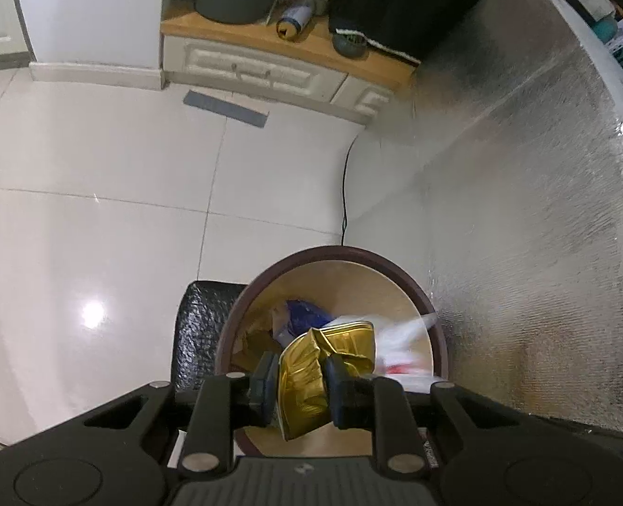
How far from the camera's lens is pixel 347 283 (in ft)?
1.371

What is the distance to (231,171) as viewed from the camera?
88.8cm

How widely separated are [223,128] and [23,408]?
90.3 cm

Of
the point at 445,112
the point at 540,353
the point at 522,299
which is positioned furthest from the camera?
the point at 445,112

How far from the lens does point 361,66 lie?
2.724 ft

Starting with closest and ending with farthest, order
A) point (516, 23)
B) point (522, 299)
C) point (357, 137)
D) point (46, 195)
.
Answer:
point (522, 299)
point (516, 23)
point (46, 195)
point (357, 137)

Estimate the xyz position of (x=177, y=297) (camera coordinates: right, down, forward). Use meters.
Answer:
(-0.308, 0.098, 0.757)

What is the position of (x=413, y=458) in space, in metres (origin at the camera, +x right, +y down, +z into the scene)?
(0.021, 0.041, 0.059)

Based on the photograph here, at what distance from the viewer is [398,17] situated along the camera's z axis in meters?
0.730

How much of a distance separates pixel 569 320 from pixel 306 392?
1.051 feet

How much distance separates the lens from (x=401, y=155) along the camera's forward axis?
2.333ft

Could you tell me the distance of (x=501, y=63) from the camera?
0.441 metres

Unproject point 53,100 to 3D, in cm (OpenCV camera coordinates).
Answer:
(-75.7, -47.5, 75.8)

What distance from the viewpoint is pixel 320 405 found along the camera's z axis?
133mm

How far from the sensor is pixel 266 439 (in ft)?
0.935

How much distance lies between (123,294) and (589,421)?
86.0 centimetres

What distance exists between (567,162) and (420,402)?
0.388m

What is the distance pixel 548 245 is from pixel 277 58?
772 millimetres

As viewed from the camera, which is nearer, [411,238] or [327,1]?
[411,238]

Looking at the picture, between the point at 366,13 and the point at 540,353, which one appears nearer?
the point at 540,353

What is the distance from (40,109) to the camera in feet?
2.419

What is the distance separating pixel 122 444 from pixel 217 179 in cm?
86.8

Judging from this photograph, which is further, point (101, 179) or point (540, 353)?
point (101, 179)
